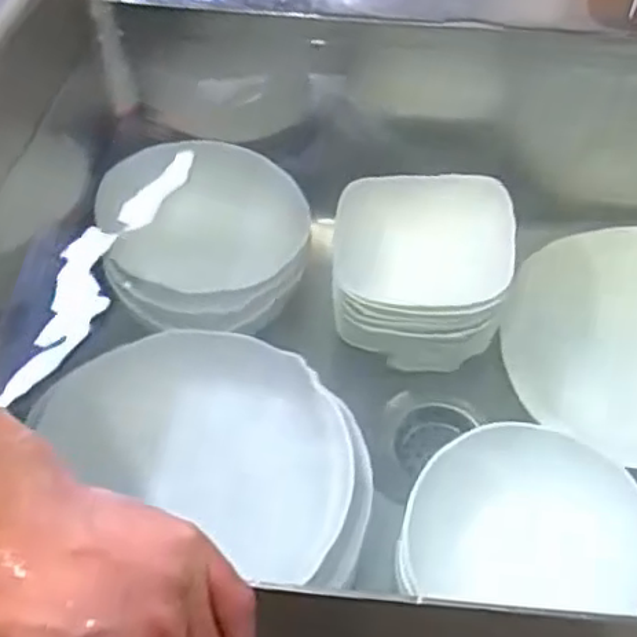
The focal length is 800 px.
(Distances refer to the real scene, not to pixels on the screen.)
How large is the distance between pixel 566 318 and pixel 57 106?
0.462 m

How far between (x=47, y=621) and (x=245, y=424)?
0.285 metres

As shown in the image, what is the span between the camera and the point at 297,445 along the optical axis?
1.913 ft

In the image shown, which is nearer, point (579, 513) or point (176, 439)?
point (579, 513)

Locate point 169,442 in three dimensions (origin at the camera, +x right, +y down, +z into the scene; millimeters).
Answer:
(-105, 87, 597)

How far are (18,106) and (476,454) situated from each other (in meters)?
0.461

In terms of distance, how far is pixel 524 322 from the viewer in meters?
0.687

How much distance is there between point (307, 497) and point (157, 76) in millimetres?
365

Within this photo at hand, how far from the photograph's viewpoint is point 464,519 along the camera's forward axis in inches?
21.13

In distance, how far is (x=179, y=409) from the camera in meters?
0.589

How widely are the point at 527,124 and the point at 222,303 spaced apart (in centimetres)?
28.3

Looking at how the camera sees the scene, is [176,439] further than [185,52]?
No

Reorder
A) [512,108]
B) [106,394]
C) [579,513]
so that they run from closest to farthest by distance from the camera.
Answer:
[579,513] < [106,394] < [512,108]

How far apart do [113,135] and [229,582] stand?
0.449 metres

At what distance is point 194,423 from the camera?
591 mm

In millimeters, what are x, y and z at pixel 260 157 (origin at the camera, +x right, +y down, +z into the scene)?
(-49, -137, 678)

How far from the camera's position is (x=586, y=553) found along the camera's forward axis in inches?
19.37

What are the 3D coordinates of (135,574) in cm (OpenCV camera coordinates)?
(-6.8, 9.5, 32.1)

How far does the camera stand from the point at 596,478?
0.507m

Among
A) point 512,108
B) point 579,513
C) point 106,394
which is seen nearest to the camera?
point 579,513

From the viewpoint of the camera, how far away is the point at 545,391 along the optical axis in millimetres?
696

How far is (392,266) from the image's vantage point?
609 millimetres
